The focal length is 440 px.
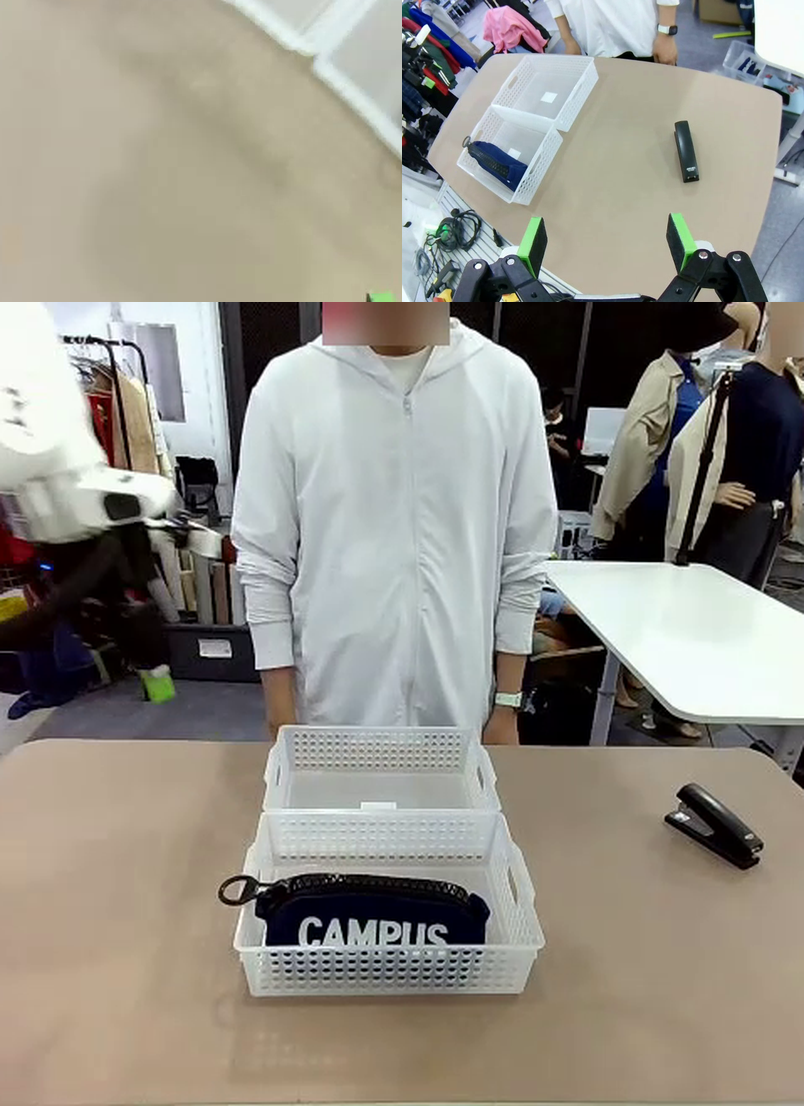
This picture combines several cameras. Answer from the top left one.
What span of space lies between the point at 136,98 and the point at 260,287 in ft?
0.681

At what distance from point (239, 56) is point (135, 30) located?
0.093 metres

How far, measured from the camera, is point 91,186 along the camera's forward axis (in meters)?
0.388

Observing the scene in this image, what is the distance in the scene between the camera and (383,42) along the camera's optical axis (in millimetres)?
366

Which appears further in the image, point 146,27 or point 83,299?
point 83,299

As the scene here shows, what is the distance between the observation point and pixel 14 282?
400 mm

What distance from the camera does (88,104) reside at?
38.0 cm

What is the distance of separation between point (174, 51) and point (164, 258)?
18.5cm

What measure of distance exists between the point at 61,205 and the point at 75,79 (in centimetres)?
11.5

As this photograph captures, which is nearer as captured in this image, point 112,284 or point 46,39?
point 46,39

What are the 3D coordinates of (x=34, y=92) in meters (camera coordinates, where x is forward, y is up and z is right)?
(0.379, 0.054, -0.150)

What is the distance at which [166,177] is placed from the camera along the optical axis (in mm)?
387

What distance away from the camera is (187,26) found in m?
0.371

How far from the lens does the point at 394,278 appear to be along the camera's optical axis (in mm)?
394

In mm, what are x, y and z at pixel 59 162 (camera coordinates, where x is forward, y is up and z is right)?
(386, -9, -129)

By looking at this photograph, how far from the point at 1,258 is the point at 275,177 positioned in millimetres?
276

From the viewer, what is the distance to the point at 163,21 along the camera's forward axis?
37.1 cm

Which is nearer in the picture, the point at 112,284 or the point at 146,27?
the point at 146,27

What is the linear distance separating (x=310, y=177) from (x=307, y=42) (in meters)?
0.132

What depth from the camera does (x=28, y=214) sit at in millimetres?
392

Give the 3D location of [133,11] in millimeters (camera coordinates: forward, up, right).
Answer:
(370, 122, -58)
